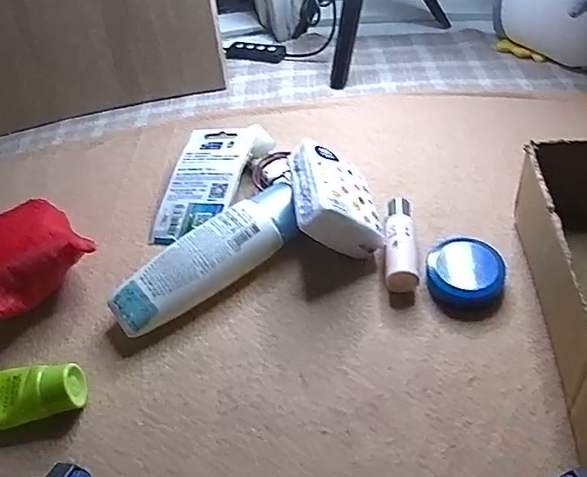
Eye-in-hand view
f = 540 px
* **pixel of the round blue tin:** [465, 274]
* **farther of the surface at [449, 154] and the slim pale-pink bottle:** the surface at [449, 154]
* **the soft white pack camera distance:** 13.2 inches
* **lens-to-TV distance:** not in view
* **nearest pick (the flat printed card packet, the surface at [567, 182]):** the surface at [567, 182]
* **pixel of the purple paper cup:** not in this picture
